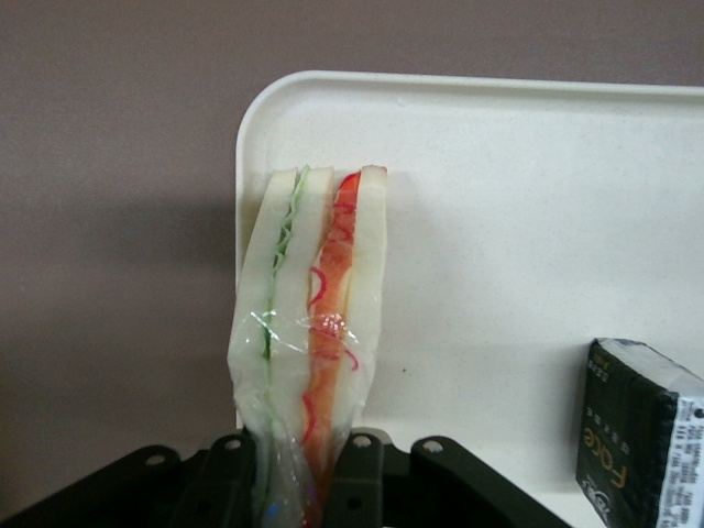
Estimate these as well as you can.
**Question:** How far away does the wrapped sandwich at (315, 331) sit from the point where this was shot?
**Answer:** 0.135 m

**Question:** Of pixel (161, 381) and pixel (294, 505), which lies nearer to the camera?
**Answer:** pixel (294, 505)

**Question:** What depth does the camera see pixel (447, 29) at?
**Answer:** 0.188 m

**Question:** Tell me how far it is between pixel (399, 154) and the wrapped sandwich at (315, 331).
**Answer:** 0.102 m

